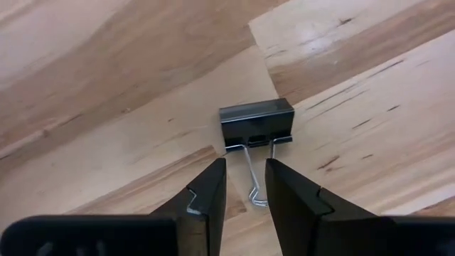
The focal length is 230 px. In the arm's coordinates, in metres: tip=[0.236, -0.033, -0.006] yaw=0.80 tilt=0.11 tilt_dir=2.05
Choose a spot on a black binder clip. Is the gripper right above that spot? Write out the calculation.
Black binder clip: at (257, 123)
Going straight down, the gripper lands at: (247, 161)
Gap right in the picture: about 0.002 m
Gap up in the picture: about 0.022 m
Picture right, in the arm's axes = (cos(yaw), sin(yaw)) = (cos(0.80), sin(0.80)) = (0.697, 0.717)
Picture up, in the arm's axes = (-sin(yaw), cos(yaw)) = (-0.717, 0.697)
Move = gap right * picture right + gap up * picture up = 0.002 * (0.697, 0.717) + 0.022 * (-0.717, 0.697) = (-0.014, 0.017) m
Target = tip + move = (0.236, -0.033) + (-0.014, 0.017) = (0.222, -0.016) m
Length of the move = sqrt((-0.014)^2 + 0.017^2) = 0.022 m
Lined up (within 0.02 m)? 0.022 >= 0.02, so no
